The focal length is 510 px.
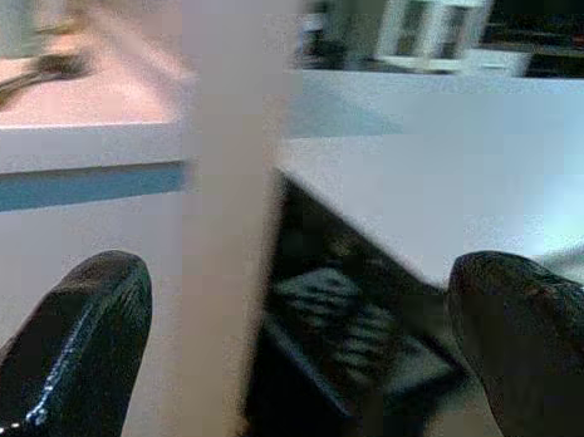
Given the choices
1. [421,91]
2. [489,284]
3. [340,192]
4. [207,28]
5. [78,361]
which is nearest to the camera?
[78,361]

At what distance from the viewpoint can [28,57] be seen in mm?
460

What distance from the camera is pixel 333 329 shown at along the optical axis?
81.1 centimetres

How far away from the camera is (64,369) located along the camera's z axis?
61 millimetres

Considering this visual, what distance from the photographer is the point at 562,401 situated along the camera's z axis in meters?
0.071

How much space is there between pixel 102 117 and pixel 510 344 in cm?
31.8

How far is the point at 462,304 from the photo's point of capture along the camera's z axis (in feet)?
0.324

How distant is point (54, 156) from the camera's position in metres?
0.325

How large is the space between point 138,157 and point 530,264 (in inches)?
12.12

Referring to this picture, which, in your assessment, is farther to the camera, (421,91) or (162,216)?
(421,91)

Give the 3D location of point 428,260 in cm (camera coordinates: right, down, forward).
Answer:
(10.9, 3.4, 41.4)

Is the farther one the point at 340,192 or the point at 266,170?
the point at 340,192

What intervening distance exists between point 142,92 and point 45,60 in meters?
0.116

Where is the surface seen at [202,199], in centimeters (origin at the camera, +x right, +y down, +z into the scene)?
(-7.2, -1.6, 40.6)

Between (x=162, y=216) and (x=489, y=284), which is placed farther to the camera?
(x=162, y=216)

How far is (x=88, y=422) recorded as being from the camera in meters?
0.067

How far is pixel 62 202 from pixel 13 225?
3.7 cm

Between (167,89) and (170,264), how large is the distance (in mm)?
144

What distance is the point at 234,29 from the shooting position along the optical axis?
348mm

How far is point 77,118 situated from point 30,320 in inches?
11.72

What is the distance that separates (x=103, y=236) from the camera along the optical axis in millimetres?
386

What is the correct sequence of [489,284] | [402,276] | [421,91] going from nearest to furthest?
[489,284]
[402,276]
[421,91]

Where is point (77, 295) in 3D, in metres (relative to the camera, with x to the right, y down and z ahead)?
(-0.032, 0.012, 0.074)
